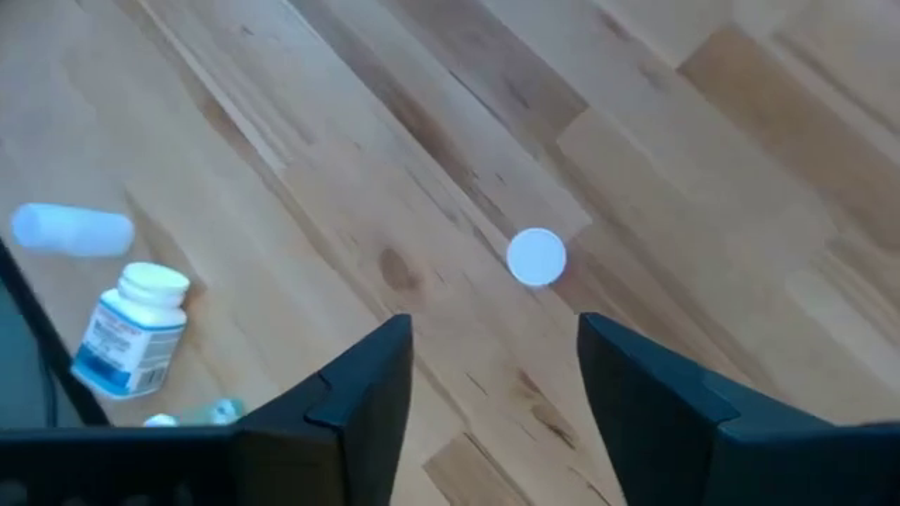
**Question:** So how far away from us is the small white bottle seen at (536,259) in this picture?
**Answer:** 20.6 centimetres

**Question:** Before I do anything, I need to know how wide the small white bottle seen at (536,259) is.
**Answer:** 2.7 centimetres

